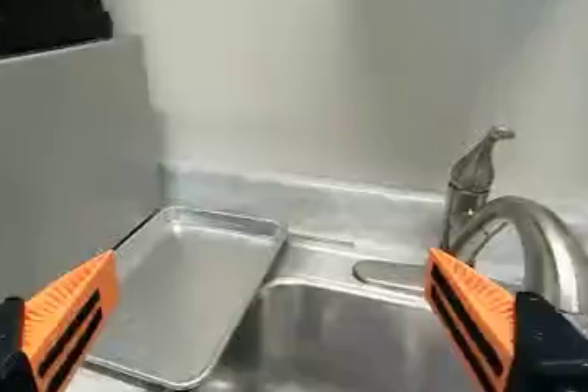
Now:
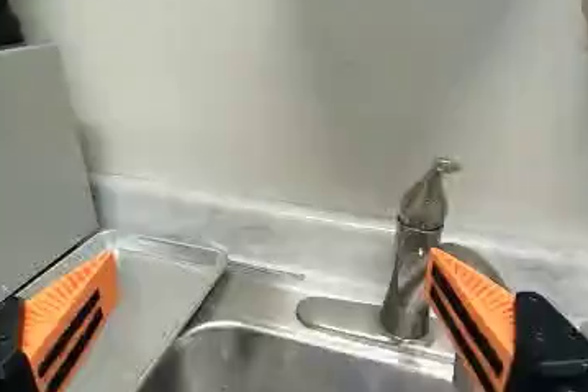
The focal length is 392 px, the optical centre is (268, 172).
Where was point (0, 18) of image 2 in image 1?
[98, 14]
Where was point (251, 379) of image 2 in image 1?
[315, 330]
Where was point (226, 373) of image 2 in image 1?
[296, 323]
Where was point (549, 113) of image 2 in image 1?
[578, 95]
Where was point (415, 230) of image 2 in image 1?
[466, 193]
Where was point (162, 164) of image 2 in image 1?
[224, 146]
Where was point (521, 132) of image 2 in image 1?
[553, 111]
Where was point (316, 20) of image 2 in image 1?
[376, 15]
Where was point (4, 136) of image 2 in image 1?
[105, 116]
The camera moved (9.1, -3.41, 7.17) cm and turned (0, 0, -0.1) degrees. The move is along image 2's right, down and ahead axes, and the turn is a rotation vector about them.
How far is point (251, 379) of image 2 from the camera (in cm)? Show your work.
In image 1: (315, 330)
Lens distortion: small
Without the rotation = (315, 330) rotated by (0, 0, 0.1) degrees = (315, 330)
Disparity in x = 315 - 251 = 64 px
Pixels from centre = 315 - 268 = 47 px
Depth = (focal length × move right - pixels from centre × move ahead) / disparity = (392 × 9.1 - 47 × 7.17) / 64 = (3567.2 - 336.99) / 64 = 3230.21 / 64 = 50.5 cm
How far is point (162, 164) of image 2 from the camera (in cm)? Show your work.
In image 1: (224, 146)
Lens distortion: small
Without the rotation = (224, 146) rotated by (0, 0, 0.1) degrees = (224, 146)
Disparity in x = 224 - 162 = 62 px
Pixels from centre = 224 - 268 = -44 px
Depth = (focal length × move right - pixels from centre × move ahead) / disparity = (392 × 9.1 - (-44) × 7.17) / 62 = (3567.2 - (-315.48)) / 62 = 3882.68 / 62 = 62.6 cm
